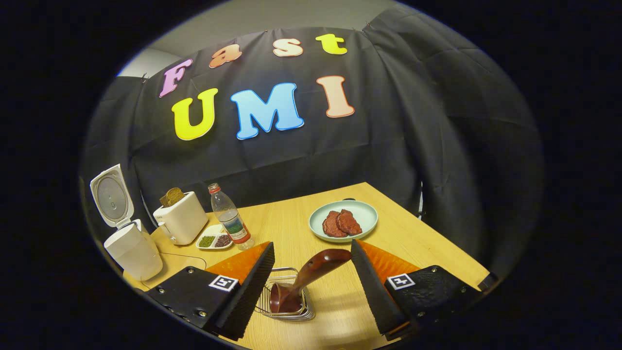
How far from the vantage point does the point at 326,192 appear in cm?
68.6

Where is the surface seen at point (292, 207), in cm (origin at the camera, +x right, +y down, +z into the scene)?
(-7.9, 13.2, 60.6)

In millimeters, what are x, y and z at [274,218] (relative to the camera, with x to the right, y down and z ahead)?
(-138, 165, 540)

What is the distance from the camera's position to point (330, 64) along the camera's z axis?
0.668 metres

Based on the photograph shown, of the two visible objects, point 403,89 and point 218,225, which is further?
point 403,89

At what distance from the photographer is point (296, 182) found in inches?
30.97

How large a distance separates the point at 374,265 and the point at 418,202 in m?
0.778

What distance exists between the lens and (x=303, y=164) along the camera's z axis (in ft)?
2.534

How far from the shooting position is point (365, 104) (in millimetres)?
731

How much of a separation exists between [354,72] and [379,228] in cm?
89.8

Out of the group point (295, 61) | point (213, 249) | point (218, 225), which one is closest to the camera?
point (213, 249)

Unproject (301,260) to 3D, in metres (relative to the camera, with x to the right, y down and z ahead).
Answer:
(-0.026, 0.216, 0.313)

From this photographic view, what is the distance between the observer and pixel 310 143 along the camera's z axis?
0.754 m

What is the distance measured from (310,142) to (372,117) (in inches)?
14.70

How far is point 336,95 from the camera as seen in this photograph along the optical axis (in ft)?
2.334

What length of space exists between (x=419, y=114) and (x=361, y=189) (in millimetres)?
491

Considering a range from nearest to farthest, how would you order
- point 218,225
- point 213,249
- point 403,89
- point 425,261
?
point 425,261, point 213,249, point 218,225, point 403,89

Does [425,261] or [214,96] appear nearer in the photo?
[425,261]

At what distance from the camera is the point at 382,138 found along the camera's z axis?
0.733 metres

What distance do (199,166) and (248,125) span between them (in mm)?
377

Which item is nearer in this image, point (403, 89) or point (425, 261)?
point (425, 261)

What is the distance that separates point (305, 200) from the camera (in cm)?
65.3

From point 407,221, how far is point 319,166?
1.712 feet
